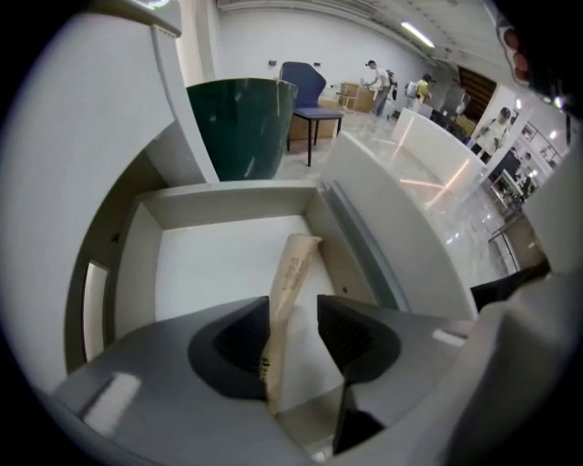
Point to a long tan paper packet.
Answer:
[292, 272]

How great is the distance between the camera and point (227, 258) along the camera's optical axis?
144 millimetres

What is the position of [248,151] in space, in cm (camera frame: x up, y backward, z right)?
(24.0, -36.6, -14.1)

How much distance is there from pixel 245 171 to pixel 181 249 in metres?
0.378

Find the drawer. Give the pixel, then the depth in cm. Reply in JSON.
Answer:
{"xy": [210, 265], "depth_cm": 13.5}

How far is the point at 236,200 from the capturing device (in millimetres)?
145

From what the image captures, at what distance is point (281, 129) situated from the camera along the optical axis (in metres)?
0.399

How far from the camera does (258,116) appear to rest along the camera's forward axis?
0.283 m

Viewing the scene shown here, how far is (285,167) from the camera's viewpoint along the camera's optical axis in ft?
3.619

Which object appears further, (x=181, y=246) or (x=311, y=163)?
(x=311, y=163)

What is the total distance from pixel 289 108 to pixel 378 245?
1.602 ft

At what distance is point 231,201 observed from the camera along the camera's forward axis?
5.67 inches

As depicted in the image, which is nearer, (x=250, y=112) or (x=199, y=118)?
(x=199, y=118)

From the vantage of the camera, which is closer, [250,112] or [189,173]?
[189,173]

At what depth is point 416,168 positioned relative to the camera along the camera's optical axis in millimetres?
1346

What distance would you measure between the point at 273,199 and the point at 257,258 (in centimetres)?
7.2

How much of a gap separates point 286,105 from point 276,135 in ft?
0.336

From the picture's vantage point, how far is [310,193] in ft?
0.569

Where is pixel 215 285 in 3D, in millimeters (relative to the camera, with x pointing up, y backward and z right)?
(-57, -127, -84)
